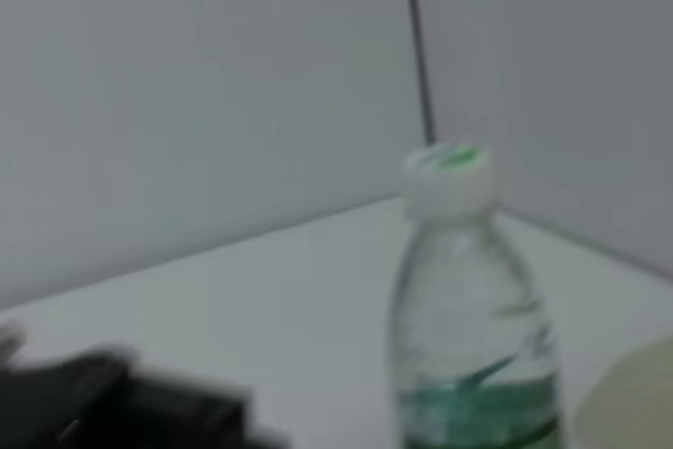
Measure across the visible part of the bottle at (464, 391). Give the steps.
Physical size ≈ 5.6 cm
Endpoints: (396, 398), (558, 383)
Size in pixels = √((558 − 396)² + (398 − 383)²) = 163 px
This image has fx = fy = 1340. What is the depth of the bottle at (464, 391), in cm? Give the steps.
Depth = focal length × physical size / size in pixels = 1340 × 5.6 / 163 = 46.0 cm
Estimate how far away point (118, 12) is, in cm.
86.8
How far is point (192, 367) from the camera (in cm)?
74.2
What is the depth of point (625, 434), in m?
0.520
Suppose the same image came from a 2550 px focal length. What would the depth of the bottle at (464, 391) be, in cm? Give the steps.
Depth = focal length × physical size / size in pixels = 2550 × 5.6 / 163 = 87.6 cm
